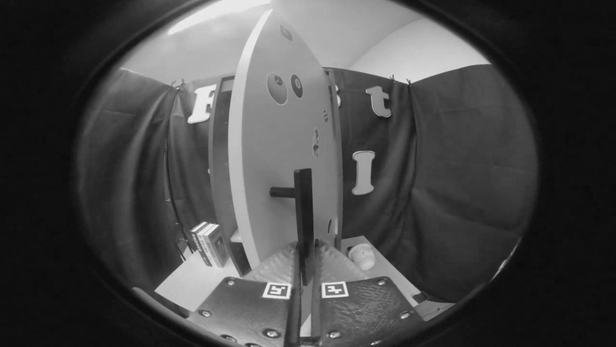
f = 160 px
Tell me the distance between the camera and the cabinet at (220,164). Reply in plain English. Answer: 43.7 centimeters from the camera.
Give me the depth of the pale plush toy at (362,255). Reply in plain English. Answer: 68.0 centimeters.
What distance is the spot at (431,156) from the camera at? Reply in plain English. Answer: I'd say 85.6 centimeters.
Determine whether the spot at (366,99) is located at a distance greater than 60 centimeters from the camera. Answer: yes
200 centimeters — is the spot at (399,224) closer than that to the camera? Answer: yes
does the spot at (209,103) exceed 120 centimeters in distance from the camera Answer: no
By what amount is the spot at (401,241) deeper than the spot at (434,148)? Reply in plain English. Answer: It's 28.4 centimeters farther away.
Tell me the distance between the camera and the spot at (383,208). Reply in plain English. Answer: That's 103.1 centimeters.
